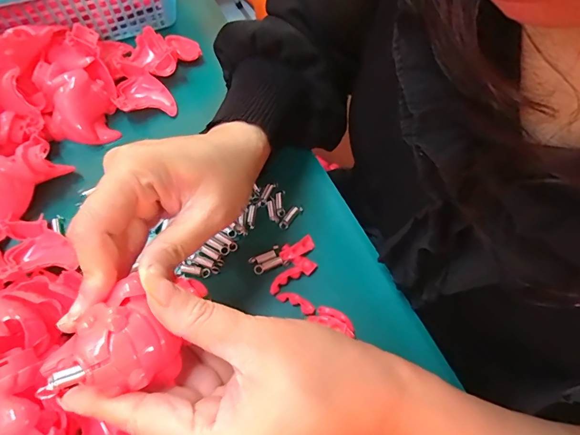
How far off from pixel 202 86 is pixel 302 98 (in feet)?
0.83

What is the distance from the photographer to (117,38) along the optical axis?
0.43m

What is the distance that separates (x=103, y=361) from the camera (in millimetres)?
154

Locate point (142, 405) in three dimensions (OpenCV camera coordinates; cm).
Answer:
(-6.2, 7.9, 15.8)

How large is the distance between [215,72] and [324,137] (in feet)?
0.86

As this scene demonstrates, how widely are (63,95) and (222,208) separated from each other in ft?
0.78

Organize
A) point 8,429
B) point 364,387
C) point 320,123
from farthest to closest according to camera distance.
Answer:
1. point 320,123
2. point 8,429
3. point 364,387

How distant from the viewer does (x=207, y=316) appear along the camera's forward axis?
0.17 m

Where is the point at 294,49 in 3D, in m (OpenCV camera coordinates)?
(0.003, -0.132, 0.295)

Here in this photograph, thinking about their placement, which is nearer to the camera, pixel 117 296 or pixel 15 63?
pixel 117 296

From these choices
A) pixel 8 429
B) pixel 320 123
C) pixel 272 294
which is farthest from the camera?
pixel 320 123

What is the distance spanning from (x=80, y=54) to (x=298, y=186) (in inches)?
9.91

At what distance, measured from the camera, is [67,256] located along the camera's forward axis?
29.1cm

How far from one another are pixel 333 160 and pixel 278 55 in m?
0.10

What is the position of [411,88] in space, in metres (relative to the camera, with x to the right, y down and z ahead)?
(0.061, -0.064, 0.187)

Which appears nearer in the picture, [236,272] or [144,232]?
[144,232]

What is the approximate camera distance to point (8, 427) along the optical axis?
7.67 inches

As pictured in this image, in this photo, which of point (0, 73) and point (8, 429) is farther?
point (0, 73)

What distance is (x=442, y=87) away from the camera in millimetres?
186

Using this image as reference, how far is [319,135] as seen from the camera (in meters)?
0.33

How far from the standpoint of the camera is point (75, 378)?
0.15m

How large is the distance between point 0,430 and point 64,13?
0.37 metres

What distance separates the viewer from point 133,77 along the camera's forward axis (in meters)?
0.39
